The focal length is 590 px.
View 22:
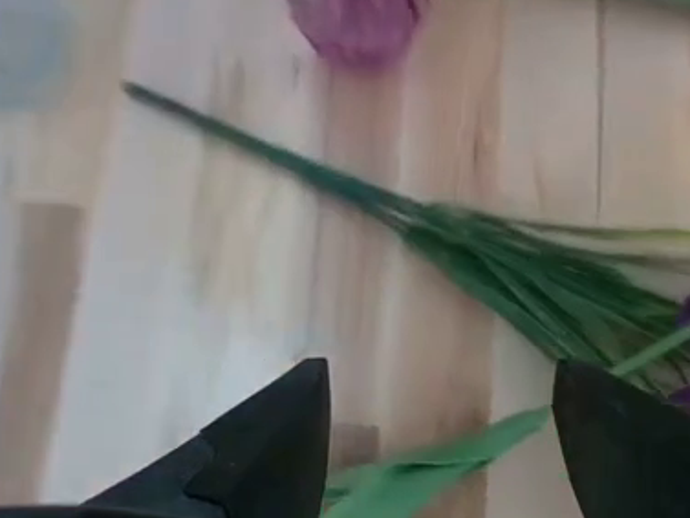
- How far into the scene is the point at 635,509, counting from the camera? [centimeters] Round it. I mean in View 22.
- That's 7 cm.
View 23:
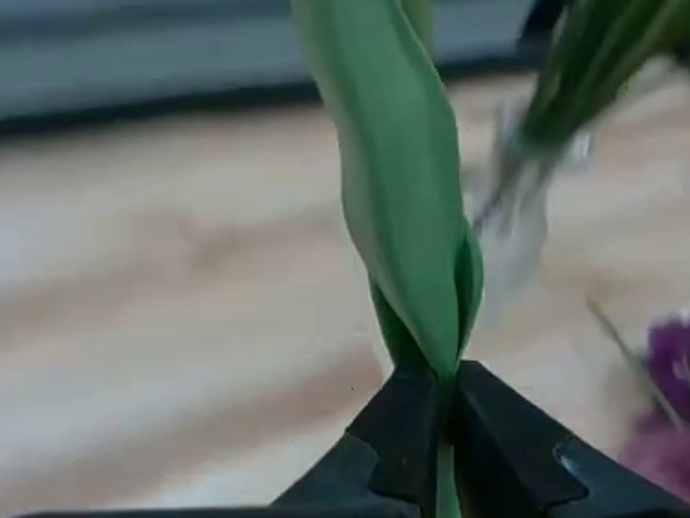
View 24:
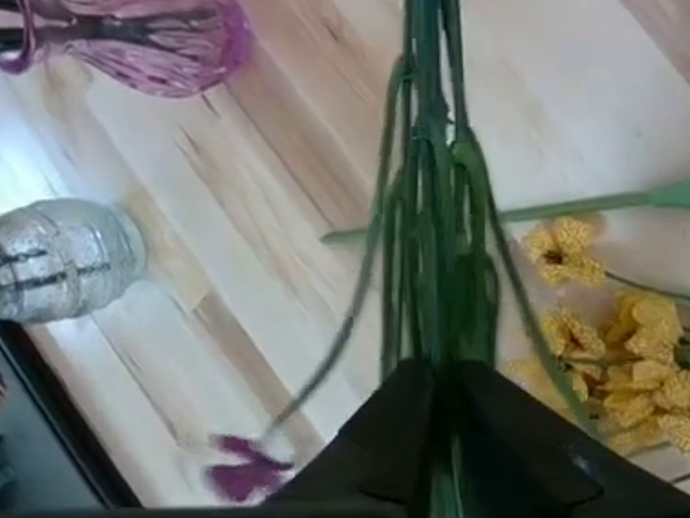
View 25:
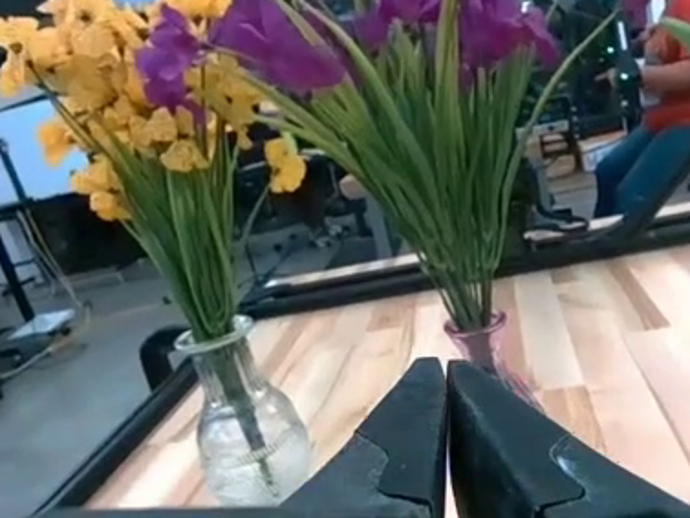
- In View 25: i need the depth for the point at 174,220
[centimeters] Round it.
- It's roughly 36 cm from the lens.
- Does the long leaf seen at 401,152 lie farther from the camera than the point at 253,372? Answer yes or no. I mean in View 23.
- no
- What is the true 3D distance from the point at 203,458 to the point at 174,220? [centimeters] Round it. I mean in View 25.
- 16 cm
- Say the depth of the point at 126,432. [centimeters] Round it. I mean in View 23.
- Somewhere near 29 cm.
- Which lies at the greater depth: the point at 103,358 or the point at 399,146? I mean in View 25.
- The point at 103,358, it's more distant.
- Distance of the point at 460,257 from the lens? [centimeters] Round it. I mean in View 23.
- Estimated at 10 cm.
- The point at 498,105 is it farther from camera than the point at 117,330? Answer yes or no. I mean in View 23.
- yes
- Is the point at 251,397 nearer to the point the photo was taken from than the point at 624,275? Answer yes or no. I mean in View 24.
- no
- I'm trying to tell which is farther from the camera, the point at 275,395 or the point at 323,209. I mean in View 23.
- I think the point at 323,209.
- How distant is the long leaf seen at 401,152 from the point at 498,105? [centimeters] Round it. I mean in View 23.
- The distance is about 45 cm.
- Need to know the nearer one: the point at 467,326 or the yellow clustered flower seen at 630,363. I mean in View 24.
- Looks like the point at 467,326.
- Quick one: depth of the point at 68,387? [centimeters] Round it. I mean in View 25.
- Its depth is about 329 cm.
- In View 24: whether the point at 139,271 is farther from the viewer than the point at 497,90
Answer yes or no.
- yes
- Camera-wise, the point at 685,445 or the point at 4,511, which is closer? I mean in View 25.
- It's the point at 685,445.
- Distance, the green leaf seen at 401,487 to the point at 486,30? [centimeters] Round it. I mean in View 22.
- Straight line: 21 cm.
